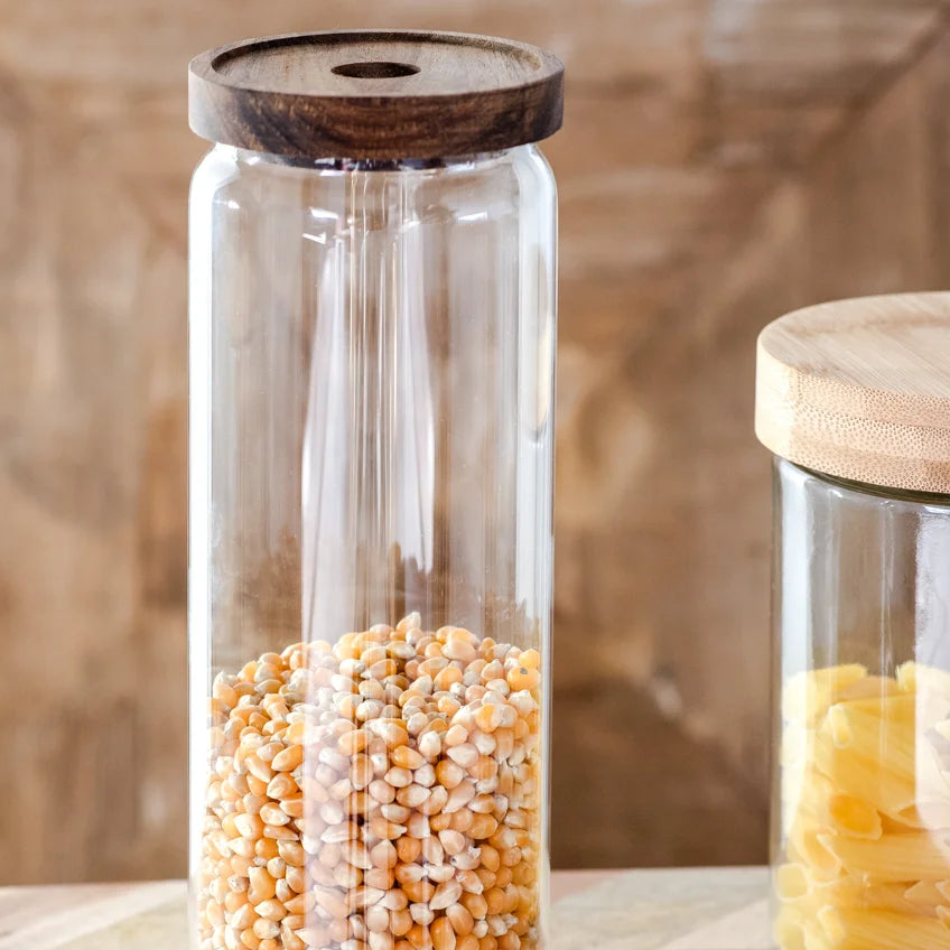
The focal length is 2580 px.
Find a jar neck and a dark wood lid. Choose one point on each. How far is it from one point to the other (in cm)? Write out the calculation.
Jar neck: at (374, 164), depth ≈ 65.4 cm
Dark wood lid: at (375, 96), depth ≈ 63.8 cm
Difference across the image ≈ 1.4 cm
Depth difference = 65.4 - 63.8 = 1.6 cm
Distance = sqrt(difference across the image^2 + depth difference^2) = sqrt(1.4^2 + 1.6^2) = 2.1 cm
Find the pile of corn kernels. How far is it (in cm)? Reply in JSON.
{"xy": [373, 865], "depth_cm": 68.9}
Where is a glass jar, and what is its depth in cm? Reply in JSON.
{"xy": [374, 564], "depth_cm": 70.1}
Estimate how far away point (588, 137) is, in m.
0.92
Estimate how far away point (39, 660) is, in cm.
99.2
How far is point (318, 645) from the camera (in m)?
0.70
